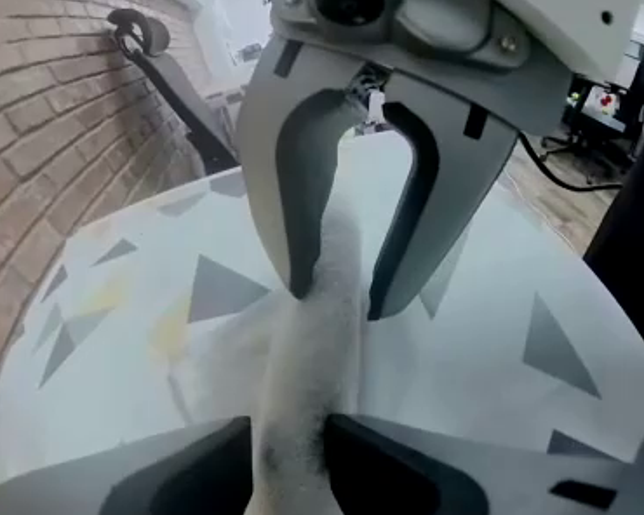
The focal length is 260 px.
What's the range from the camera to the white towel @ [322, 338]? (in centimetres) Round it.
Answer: Estimated at 12 centimetres.
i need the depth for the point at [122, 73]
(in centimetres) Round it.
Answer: 58 centimetres.
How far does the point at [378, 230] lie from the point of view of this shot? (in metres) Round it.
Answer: Estimated at 0.23 metres.
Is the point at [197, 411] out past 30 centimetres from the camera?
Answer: no
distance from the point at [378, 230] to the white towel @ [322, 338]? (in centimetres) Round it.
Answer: About 13 centimetres, straight-line.
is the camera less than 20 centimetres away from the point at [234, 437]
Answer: yes
